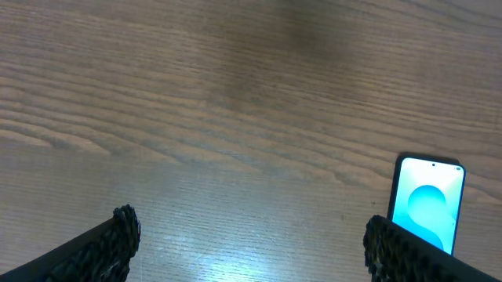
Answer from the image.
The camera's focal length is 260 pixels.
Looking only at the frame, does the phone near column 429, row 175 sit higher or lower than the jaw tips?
Higher.
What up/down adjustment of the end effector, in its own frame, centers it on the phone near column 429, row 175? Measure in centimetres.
Down by 8.2 cm.
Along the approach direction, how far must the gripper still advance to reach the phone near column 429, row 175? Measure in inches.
Approx. 6.3 in.
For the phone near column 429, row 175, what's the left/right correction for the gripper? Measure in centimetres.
Right by 19.2 cm.
